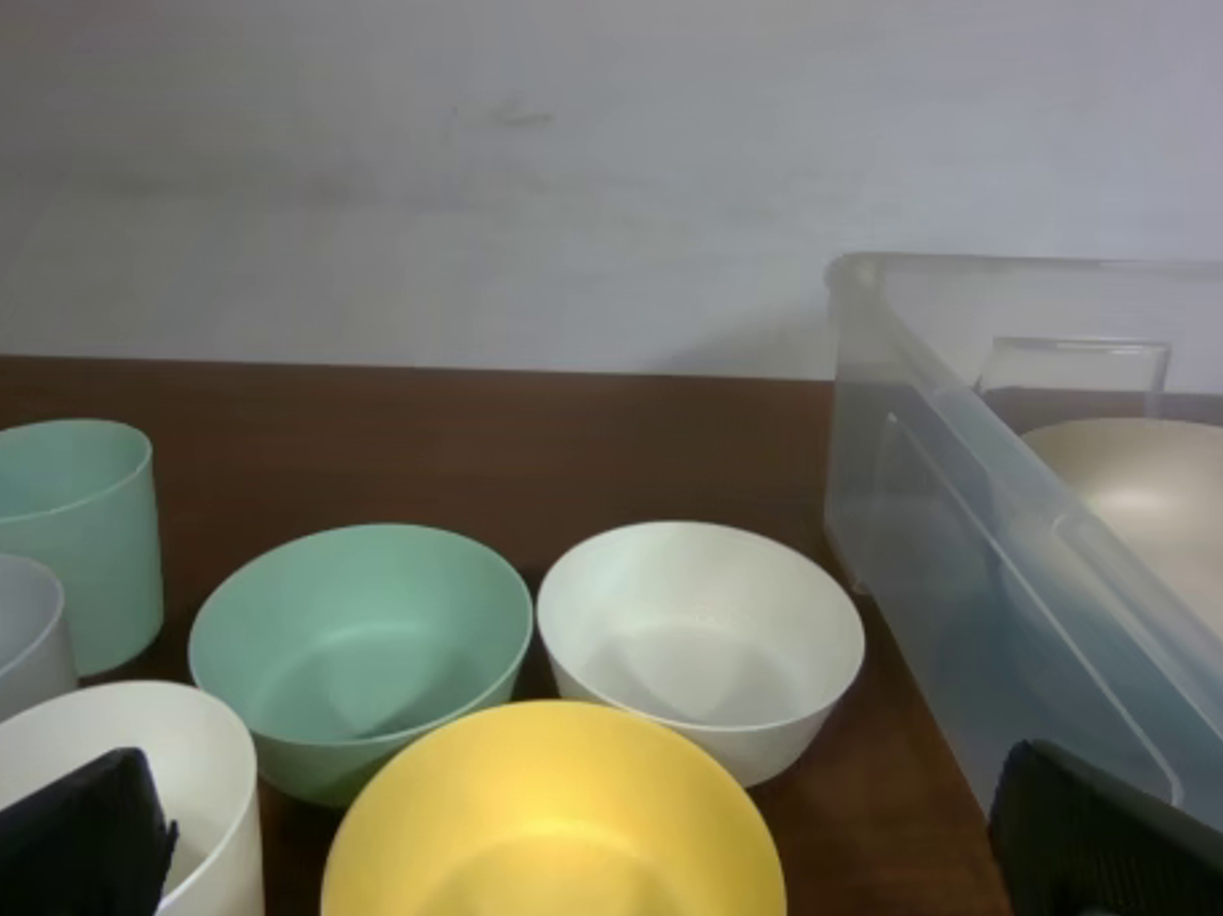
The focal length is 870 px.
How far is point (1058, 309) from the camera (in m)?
0.43
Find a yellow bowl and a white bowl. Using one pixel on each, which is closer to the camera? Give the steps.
Yellow bowl: at (552, 842), depth ≈ 28.3 cm
White bowl: at (702, 630), depth ≈ 37.9 cm
Compare the depths: 28.3 < 37.9
Closer to the camera: yellow bowl
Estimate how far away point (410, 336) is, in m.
0.61
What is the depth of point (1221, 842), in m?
0.07
